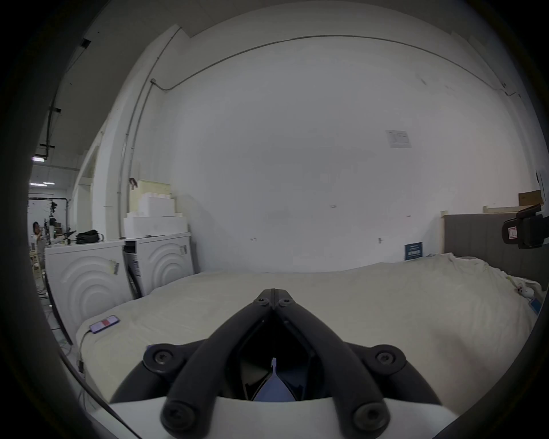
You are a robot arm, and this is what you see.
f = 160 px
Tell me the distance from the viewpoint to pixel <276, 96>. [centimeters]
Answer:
Its depth is about 124.3 centimeters.
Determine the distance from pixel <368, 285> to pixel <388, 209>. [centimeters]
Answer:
It's about 64.4 centimeters.
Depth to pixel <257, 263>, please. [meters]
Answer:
The camera is 1.296 meters from pixel <257, 263>.
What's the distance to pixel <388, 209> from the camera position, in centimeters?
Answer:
I'd estimate 102.7 centimeters.
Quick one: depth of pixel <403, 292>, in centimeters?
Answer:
54.0 centimeters or so.
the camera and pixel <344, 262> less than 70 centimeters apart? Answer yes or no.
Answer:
No
